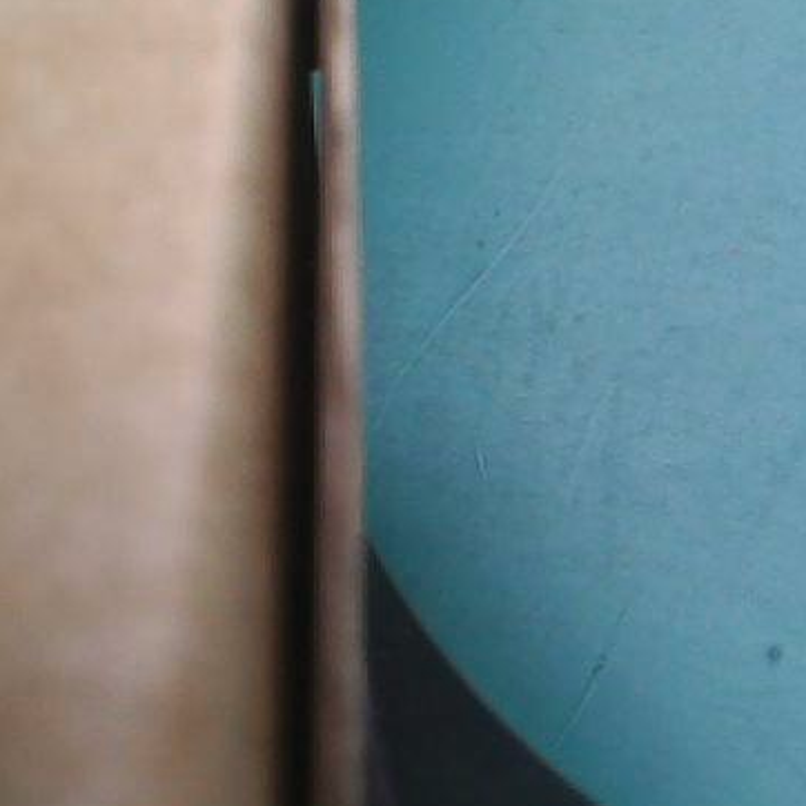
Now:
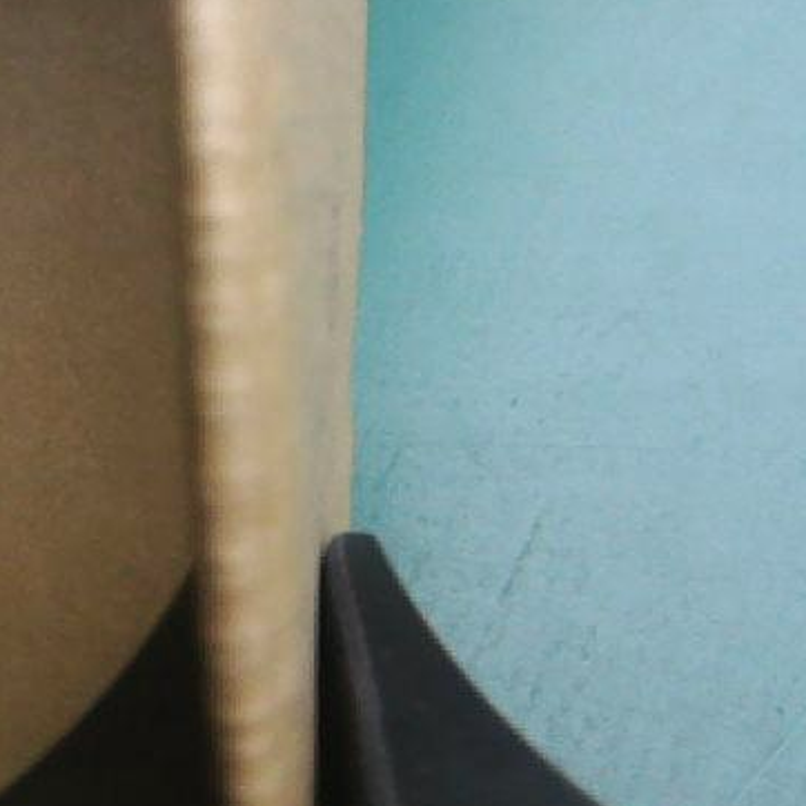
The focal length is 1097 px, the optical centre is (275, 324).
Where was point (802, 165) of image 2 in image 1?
out of view
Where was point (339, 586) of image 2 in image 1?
on the gripper
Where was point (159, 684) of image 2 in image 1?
on the gripper
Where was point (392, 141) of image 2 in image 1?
out of view
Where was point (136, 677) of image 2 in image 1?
on the gripper
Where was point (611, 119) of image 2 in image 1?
out of view
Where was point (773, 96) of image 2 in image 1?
out of view
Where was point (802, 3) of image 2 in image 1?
out of view
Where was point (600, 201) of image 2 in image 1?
out of view
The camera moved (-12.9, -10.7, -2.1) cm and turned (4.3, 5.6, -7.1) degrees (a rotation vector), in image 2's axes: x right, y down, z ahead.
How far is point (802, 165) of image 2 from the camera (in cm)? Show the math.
In image 1: out of view, so can't triangulate
Depth by eye: about 37.4 cm
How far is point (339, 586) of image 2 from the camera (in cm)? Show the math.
In image 1: it moves with the camera, so can't triangulate
Depth by eye: about 10.4 cm
